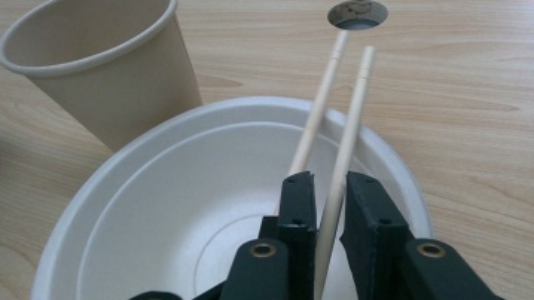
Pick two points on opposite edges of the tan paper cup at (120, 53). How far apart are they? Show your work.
Physical span ~ 6.0 cm
Edges: (48, 94), (178, 22)
Span in the image = sqrt((178 - 48)**2 + (94 - 22)**2) = 149 px
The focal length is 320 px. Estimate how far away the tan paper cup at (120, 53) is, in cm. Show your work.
Depth = focal length * physical span / span in the image = 320 * 6.0 / 149 = 12.9 cm
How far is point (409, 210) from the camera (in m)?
0.10
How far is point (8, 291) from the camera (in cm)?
16.0
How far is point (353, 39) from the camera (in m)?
0.25
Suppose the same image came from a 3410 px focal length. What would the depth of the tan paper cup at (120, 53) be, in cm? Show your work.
Depth = focal length * physical span / span in the image = 3410 * 6.0 / 149 = 137.3 cm
